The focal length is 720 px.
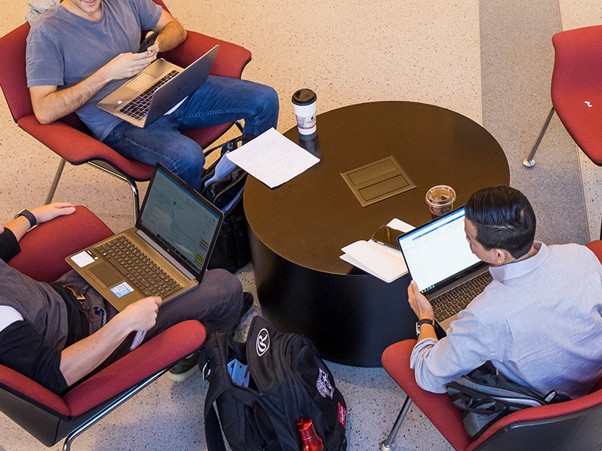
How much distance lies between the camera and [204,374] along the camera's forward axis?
2299 mm

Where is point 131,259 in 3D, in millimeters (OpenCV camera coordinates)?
(-580, 115, 2435)

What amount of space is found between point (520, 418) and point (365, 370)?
1048 millimetres

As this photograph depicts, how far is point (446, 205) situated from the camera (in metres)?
2.41

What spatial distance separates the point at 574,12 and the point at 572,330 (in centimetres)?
302

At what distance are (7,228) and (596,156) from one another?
7.10 ft

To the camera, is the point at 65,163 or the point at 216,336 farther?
the point at 65,163

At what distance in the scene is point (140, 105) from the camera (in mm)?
2910

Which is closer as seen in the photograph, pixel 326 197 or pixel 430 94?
pixel 326 197

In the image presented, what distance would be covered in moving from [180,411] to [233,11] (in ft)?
9.24

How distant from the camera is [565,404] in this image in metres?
1.63

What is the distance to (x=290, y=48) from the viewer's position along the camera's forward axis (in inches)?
165

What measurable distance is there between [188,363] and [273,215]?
633mm

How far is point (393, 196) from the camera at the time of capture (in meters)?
2.54

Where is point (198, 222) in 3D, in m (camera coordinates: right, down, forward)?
(-0.33, -0.01, 2.28)

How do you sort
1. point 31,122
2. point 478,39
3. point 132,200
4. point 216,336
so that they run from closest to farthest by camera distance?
point 216,336 < point 31,122 < point 132,200 < point 478,39

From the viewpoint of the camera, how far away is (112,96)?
116 inches

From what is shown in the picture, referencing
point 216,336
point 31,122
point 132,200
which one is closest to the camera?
point 216,336

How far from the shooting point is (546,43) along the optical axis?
13.3ft

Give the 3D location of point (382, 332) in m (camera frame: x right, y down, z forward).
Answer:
(0.28, 0.37, 2.49)

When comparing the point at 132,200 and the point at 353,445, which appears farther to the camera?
the point at 132,200

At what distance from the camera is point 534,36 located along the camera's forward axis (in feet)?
13.4

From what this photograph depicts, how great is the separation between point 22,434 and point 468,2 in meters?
3.46
